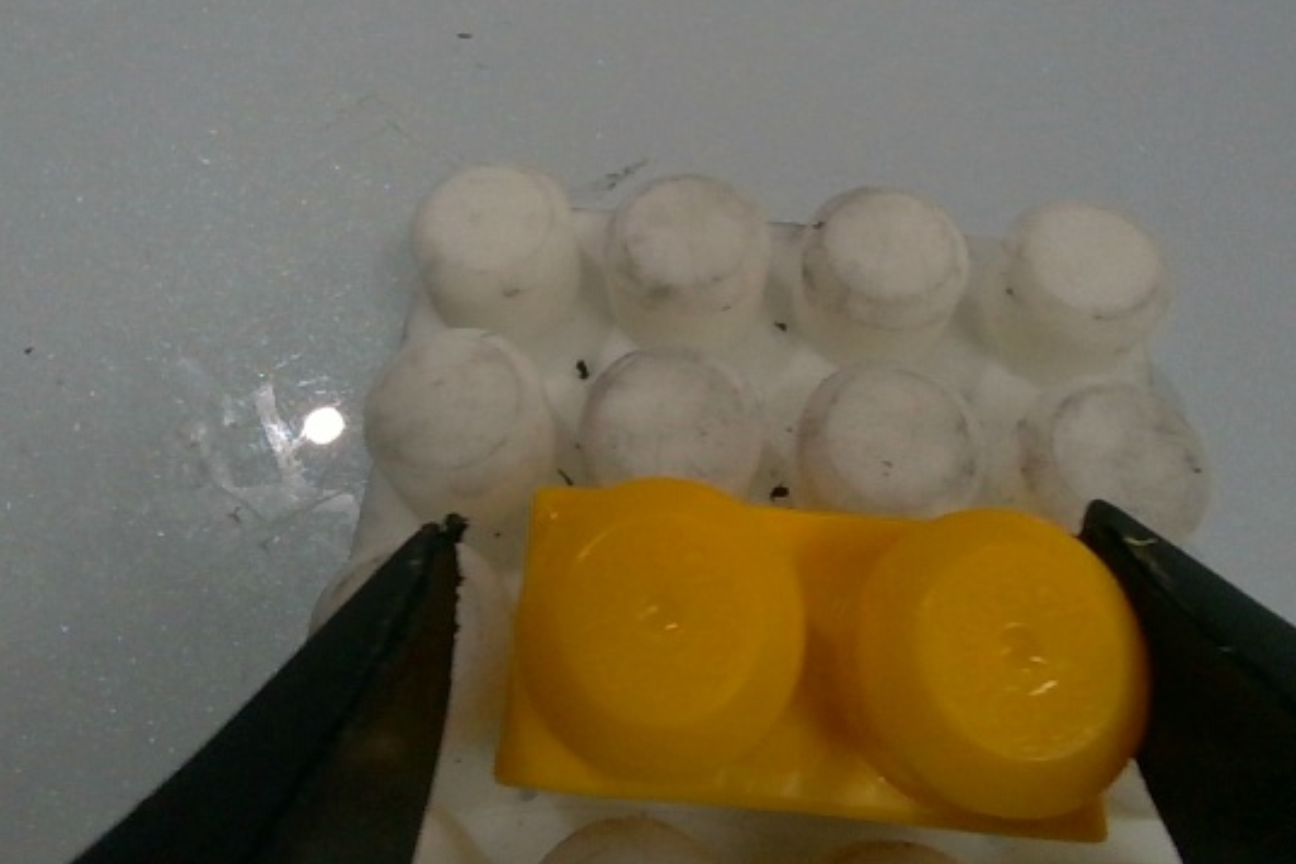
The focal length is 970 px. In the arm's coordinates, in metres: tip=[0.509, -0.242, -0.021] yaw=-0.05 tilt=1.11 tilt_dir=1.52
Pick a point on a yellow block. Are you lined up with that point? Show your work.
Yellow block: at (821, 655)
Spot straight below the gripper: (738, 511)
Offset right in the picture ≈ 0.008 m
Offset up in the picture ≈ -0.015 m
Picture right, in the arm's axes = (cos(yaw), sin(yaw)) = (cos(-0.05), sin(-0.05)) = (0.999, -0.050)
Picture up, in the arm's axes = (-sin(yaw), cos(yaw)) = (0.050, 0.999)
Move = offset right · picture right + offset up · picture up = 0.008 · (0.999, -0.050) + (-0.015) · (0.050, 0.999) = (0.007, -0.015) m
Target = tip + move = (0.509, -0.242) + (0.007, -0.015) = (0.516, -0.257) m
Distance to move = √(0.007² + (-0.015)²) = 0.017 m
Lined up (within 0.02 m)? 0.017 < 0.02, so yes
